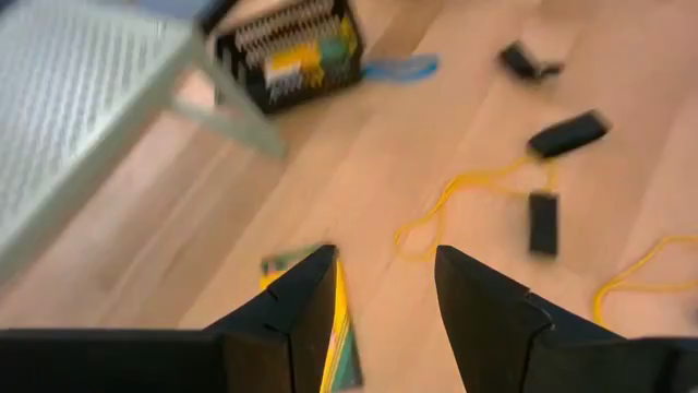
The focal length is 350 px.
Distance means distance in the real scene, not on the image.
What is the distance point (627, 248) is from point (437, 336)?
0.491 ft

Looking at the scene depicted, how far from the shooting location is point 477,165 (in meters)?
0.306

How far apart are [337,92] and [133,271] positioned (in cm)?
27.9

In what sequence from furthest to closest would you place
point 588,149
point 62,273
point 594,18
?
1. point 62,273
2. point 594,18
3. point 588,149

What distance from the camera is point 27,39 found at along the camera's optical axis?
0.284 metres

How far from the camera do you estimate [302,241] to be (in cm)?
31.8

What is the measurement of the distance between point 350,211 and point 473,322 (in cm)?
24.3

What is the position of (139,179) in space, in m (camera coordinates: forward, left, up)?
(0.404, 0.246, 0.023)

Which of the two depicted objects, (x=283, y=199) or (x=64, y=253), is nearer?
(x=283, y=199)

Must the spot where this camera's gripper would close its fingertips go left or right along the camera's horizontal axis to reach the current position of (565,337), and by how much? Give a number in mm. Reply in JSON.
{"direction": "right", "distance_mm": 24}

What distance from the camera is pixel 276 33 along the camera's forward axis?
15.74 inches

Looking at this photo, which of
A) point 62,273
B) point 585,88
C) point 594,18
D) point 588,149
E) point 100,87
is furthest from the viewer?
point 62,273

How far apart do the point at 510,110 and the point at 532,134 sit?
0.031 meters

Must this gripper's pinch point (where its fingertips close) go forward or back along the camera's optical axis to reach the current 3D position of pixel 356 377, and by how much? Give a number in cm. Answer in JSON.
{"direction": "forward", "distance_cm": 14.7}

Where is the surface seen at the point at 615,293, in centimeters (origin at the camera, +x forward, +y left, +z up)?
(24.0, -18.1, -6.4)

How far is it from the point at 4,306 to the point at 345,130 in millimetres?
409

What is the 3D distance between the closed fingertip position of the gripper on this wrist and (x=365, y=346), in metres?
0.183

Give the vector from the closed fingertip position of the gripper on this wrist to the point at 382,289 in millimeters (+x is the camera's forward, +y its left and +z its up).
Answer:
(173, -14, -53)

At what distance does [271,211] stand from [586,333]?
30.7 centimetres

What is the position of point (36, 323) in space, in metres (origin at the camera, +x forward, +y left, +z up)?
(0.355, 0.320, -0.126)

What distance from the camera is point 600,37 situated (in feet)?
1.072

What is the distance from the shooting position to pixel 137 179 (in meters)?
0.405

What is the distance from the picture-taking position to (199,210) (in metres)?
0.363

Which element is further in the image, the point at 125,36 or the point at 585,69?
the point at 585,69

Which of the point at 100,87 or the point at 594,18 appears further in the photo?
the point at 594,18

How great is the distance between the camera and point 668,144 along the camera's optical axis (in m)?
0.272

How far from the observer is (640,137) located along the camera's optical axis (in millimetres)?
280
